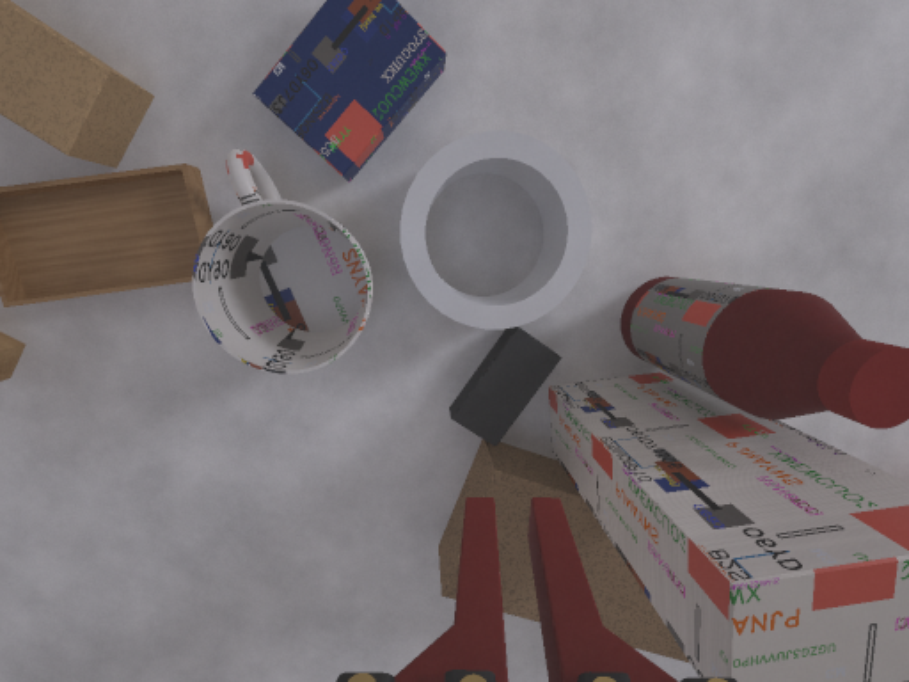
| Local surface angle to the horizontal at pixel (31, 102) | 0° |
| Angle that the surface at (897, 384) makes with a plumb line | 90° |
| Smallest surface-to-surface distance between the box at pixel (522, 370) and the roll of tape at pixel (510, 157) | 6 mm |
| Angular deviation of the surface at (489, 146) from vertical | 90° |
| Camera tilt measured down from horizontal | 77° |
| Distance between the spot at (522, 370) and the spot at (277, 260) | 165 mm |
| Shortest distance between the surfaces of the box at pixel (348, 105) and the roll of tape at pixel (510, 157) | 31 mm |
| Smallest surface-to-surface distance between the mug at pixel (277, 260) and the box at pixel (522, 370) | 80 mm |
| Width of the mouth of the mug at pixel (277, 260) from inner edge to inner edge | 80 mm |
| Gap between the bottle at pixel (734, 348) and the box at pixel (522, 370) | 48 mm |
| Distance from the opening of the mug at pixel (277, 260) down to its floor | 65 mm |
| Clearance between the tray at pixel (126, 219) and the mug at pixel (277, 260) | 17 mm |
